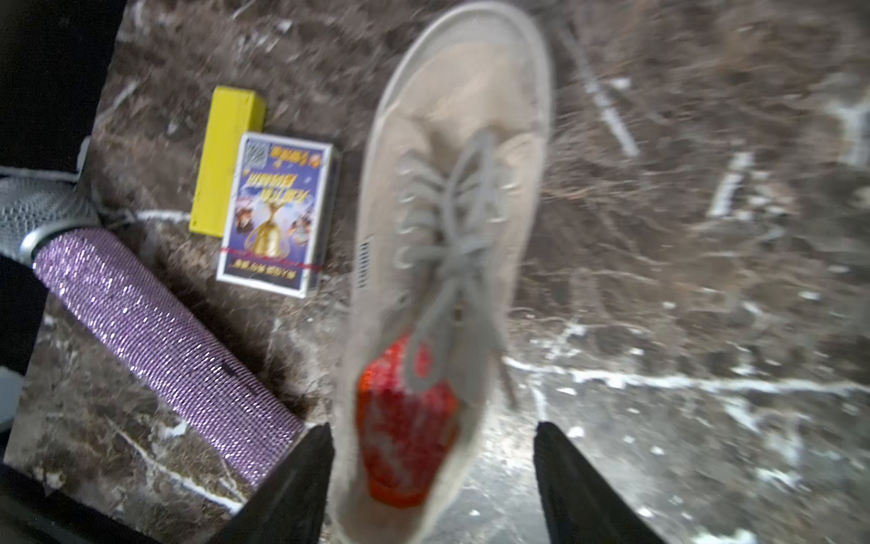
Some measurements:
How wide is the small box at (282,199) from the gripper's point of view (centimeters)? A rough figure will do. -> 6cm.
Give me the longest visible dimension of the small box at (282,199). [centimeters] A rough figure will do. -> 9cm.
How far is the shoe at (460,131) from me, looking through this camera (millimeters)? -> 143mm.
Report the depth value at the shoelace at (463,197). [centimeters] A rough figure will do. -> 13cm.
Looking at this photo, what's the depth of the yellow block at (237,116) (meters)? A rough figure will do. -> 0.20m.
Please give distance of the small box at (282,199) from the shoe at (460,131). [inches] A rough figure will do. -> 4in.
